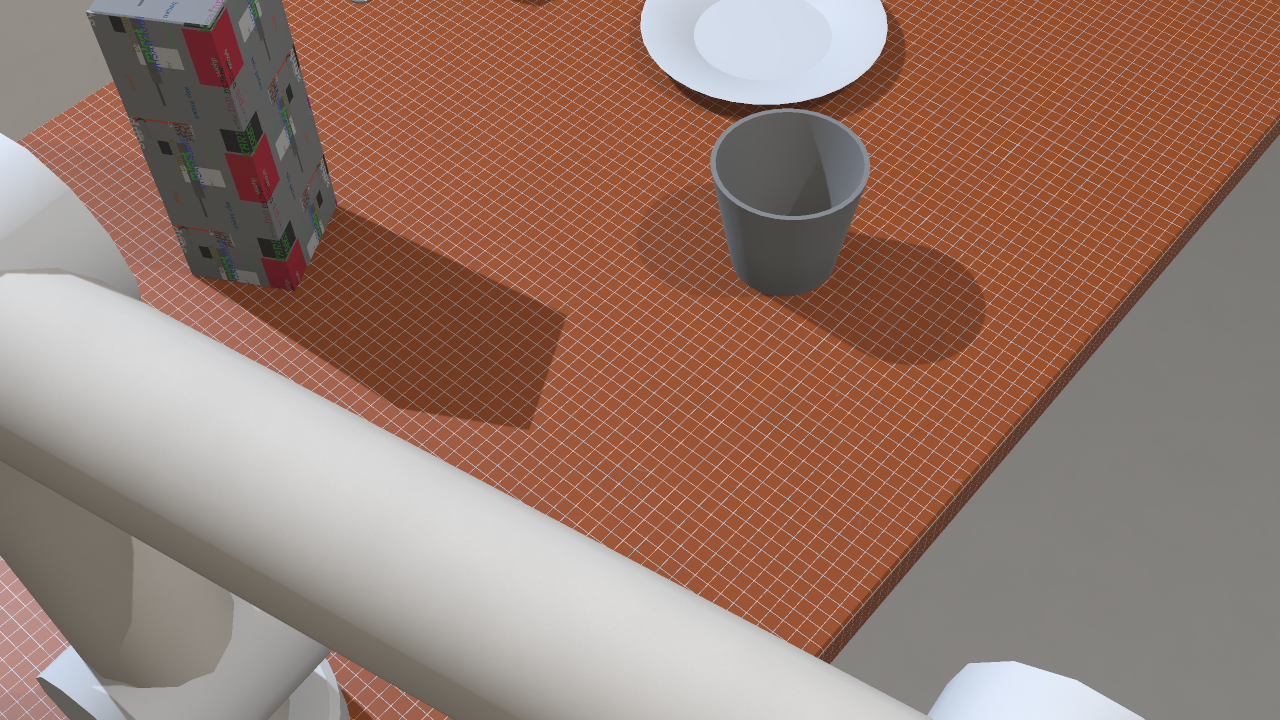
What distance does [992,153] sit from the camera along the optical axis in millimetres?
920

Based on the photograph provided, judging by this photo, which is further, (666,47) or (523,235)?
(666,47)

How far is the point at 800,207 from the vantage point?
2.872ft

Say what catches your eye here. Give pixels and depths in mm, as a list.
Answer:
- box (223, 131): 765 mm

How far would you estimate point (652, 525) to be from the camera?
75.5cm

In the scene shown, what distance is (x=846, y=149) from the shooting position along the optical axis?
827mm

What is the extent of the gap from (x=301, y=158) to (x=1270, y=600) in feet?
3.894

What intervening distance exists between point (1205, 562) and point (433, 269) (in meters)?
1.065

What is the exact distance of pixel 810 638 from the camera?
71.2 cm

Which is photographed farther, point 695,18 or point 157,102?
point 695,18

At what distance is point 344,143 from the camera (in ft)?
3.089

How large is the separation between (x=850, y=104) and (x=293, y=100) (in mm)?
361

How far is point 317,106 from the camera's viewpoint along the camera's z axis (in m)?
0.965

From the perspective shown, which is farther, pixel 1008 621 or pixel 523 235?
pixel 1008 621

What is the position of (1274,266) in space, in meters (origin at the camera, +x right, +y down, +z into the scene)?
(0.810, -0.119, 1.844)

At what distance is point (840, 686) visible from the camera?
0.381 m

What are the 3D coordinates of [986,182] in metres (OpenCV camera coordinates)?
(0.217, -0.111, 0.904)

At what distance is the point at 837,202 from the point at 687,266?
0.096 metres
